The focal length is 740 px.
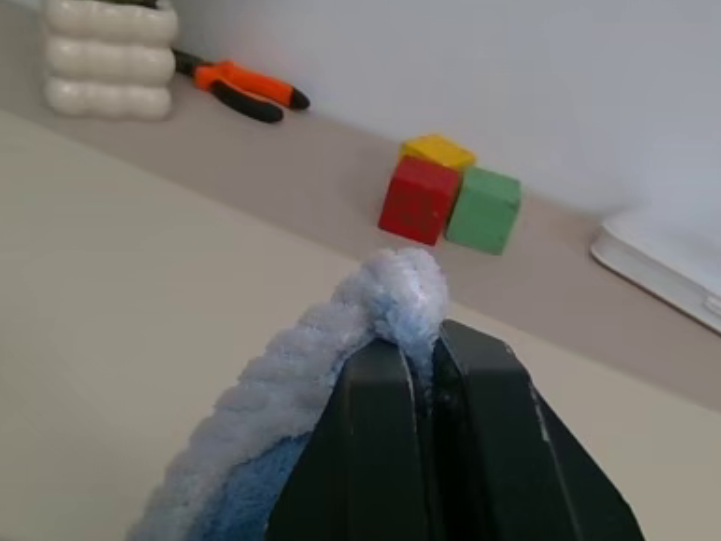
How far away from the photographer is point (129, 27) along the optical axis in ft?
1.68

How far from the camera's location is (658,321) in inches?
18.26

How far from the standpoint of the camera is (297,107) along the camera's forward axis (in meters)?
0.64

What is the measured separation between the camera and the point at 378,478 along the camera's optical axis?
6.3 centimetres

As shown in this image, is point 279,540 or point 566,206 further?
point 566,206

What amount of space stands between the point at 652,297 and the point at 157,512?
17.77 inches

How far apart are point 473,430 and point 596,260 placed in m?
0.48

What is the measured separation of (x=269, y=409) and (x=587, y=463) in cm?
4.5

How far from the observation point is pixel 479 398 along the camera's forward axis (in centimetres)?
7.3

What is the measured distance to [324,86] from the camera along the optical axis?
64.1 cm

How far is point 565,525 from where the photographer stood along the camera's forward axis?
0.06m

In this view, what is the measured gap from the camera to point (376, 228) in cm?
48.9

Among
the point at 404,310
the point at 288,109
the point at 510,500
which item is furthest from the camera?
the point at 288,109

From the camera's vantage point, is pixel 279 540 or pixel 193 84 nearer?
pixel 279 540

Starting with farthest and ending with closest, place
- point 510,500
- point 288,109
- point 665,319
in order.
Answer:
point 288,109 > point 665,319 > point 510,500

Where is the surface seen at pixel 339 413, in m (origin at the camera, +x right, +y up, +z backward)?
(-0.002, -0.014, -0.072)

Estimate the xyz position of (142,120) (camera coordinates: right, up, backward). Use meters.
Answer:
(-0.162, 0.112, -0.553)

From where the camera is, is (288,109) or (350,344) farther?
(288,109)

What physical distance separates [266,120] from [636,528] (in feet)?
1.88

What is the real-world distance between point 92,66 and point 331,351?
0.48m

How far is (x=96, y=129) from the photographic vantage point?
1.723 feet

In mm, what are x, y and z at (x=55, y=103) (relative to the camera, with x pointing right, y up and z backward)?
(-214, 117, -520)

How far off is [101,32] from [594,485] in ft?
1.69
